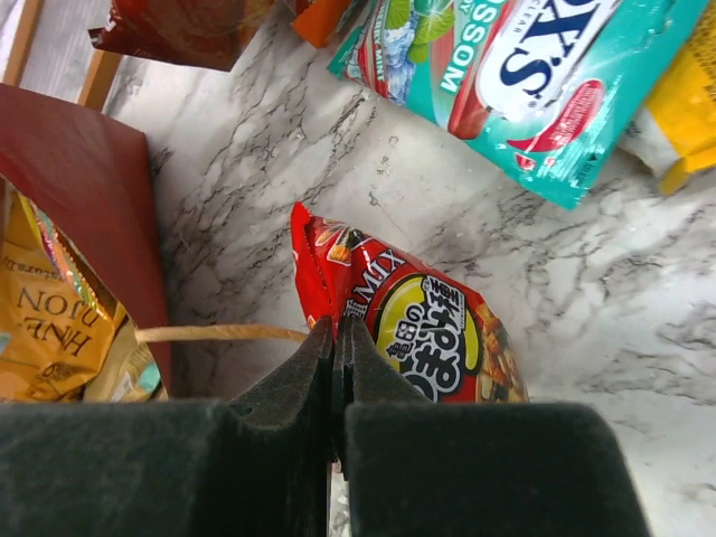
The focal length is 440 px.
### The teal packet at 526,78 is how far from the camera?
About 17.0 cm

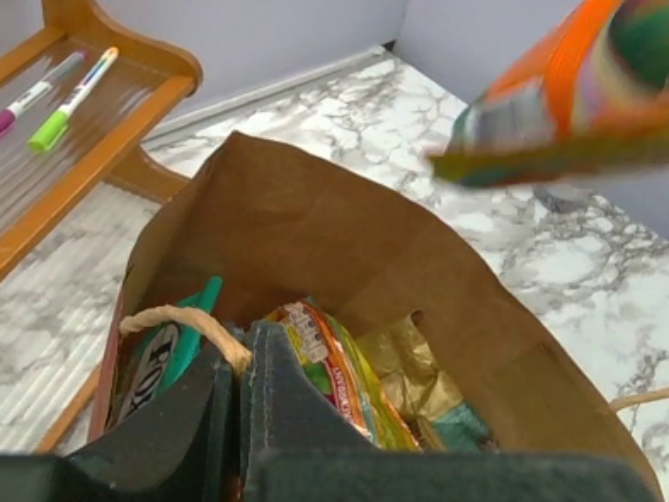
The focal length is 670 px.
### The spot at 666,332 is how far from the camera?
About 67.3 cm

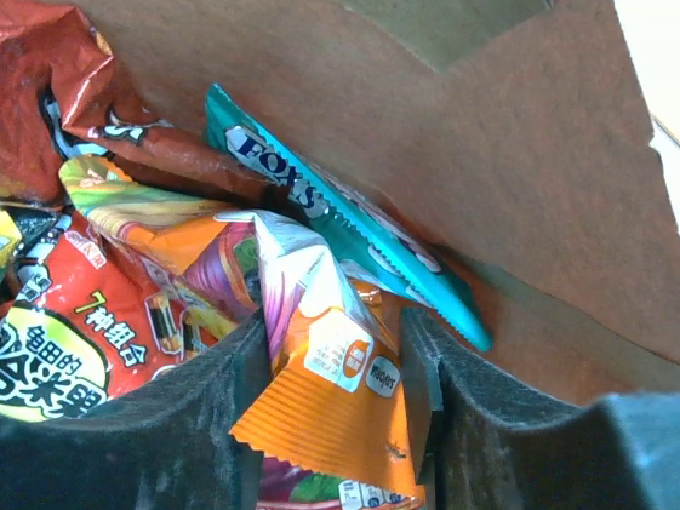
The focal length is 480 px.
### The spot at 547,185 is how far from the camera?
About 11.1 cm

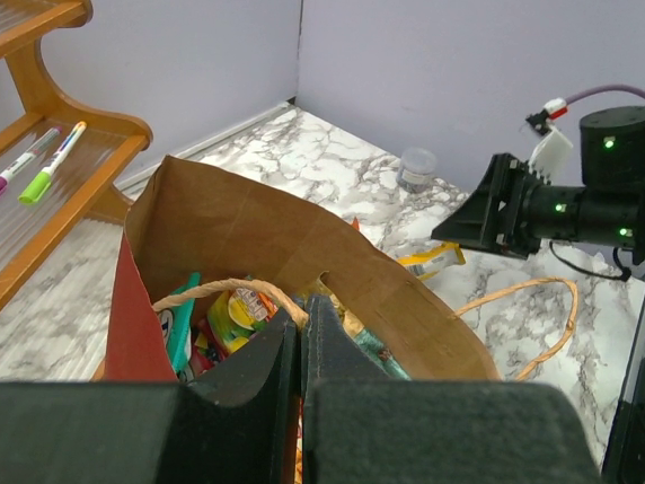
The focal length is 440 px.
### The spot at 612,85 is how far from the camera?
About 60.6 cm

